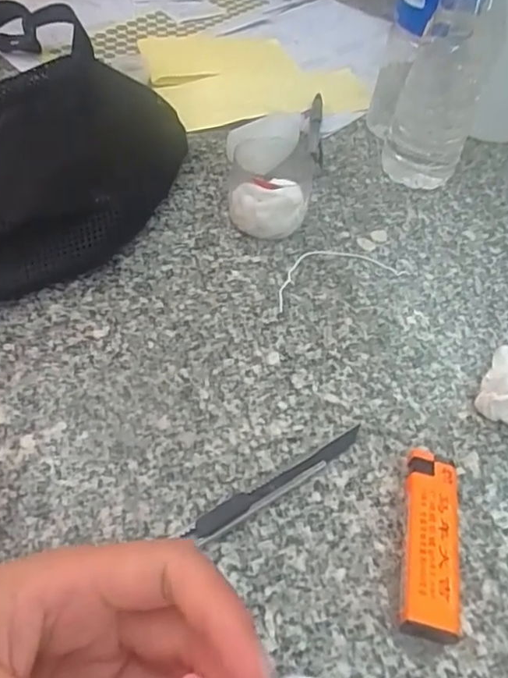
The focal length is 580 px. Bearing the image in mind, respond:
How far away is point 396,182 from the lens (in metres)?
0.465

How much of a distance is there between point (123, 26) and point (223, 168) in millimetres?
269

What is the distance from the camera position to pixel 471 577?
10.48 inches

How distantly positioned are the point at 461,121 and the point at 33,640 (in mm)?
406

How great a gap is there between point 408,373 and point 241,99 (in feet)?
1.211

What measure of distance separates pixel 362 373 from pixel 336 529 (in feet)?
0.310

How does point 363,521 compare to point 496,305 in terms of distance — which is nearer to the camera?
point 363,521

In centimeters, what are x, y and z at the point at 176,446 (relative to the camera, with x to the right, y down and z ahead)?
(-3.9, 5.3, 29.1)

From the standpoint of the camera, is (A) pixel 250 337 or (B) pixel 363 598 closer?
(B) pixel 363 598

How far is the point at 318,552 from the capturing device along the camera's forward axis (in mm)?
265

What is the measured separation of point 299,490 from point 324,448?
0.088 ft

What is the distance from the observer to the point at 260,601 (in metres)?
0.250

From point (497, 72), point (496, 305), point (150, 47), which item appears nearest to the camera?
point (496, 305)

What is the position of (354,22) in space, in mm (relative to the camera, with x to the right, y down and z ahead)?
(129, -407, 722)

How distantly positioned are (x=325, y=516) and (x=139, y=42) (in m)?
0.523

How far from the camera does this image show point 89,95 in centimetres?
43.1

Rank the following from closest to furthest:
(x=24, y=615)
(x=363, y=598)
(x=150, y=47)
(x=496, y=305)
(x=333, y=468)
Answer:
(x=24, y=615) → (x=363, y=598) → (x=333, y=468) → (x=496, y=305) → (x=150, y=47)

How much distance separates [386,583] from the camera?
0.852 feet

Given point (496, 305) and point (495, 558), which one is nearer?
point (495, 558)

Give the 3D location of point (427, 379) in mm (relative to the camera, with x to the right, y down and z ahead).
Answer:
(99, 23, 336)

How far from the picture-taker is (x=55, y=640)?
0.552ft

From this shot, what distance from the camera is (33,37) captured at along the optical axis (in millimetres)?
539

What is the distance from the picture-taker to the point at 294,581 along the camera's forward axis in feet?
0.839
